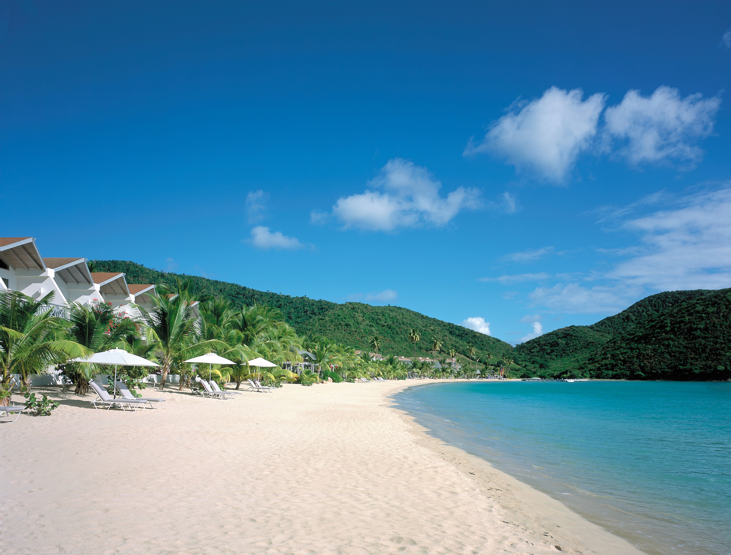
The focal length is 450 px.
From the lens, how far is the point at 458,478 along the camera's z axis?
796 cm

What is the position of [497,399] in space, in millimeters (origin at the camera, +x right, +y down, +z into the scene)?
(12114, 11171, 40875)

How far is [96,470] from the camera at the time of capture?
21.7ft

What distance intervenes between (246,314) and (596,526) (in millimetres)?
26653

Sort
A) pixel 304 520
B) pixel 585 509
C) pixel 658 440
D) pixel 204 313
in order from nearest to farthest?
pixel 304 520 → pixel 585 509 → pixel 658 440 → pixel 204 313

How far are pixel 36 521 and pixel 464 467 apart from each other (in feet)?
23.9

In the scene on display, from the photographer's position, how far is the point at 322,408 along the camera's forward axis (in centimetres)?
1897

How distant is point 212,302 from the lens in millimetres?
28688

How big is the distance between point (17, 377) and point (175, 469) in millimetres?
10166

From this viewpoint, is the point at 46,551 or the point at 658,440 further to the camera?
the point at 658,440

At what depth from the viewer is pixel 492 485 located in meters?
7.88

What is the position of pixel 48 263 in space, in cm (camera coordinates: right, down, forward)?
(-1398, -60, 1973)

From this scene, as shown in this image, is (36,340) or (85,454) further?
(36,340)

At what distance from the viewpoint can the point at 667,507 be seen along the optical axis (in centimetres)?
780

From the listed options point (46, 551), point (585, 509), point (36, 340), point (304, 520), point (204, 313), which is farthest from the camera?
point (204, 313)

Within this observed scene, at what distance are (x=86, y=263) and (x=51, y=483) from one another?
18611mm

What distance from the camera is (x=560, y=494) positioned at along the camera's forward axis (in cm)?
793

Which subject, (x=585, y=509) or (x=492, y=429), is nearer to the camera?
(x=585, y=509)

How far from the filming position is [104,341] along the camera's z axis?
15383 mm

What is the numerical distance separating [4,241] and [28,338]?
821 centimetres

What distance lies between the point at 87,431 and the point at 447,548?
8.55 m

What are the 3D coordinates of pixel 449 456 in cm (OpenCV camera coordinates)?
(196, 415, 1040)

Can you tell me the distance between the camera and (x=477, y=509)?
620cm
